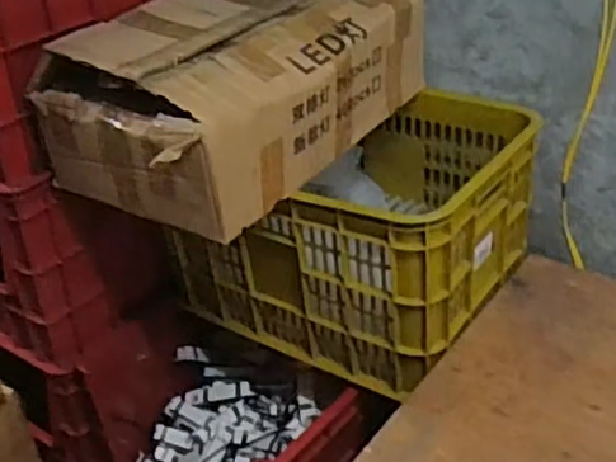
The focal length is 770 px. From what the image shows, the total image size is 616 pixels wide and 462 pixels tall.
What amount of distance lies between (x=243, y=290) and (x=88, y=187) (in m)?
0.315

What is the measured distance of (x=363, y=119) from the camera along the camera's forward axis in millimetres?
1157

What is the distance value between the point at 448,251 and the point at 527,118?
294 mm

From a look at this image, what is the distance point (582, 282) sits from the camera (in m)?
1.228

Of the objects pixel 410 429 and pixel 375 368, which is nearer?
pixel 410 429

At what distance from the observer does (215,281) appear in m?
1.270

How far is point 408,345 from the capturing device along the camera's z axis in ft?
3.510

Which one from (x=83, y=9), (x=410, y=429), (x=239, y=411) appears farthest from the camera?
(x=239, y=411)

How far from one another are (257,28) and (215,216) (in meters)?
0.290

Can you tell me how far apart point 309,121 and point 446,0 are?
37.9cm

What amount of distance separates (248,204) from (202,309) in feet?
1.430

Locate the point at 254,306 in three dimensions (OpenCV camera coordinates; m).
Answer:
(-0.086, 0.121, 1.246)

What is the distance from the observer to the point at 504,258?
1.222 m

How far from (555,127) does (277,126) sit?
485 mm

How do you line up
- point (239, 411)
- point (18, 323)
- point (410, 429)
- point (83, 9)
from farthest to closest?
point (239, 411) > point (18, 323) > point (83, 9) > point (410, 429)

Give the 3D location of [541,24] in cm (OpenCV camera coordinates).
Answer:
(34.4, -30.4, 115.2)

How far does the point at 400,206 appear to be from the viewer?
1394mm

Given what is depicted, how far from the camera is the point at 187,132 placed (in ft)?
2.848

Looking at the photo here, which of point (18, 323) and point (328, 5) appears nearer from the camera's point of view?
point (328, 5)

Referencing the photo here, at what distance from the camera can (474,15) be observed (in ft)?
3.965

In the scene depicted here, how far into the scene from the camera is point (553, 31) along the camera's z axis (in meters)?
1.152

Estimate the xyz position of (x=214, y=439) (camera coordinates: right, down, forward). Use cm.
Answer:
(-16.1, 35.7, 133.4)

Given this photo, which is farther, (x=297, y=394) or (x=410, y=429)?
(x=297, y=394)
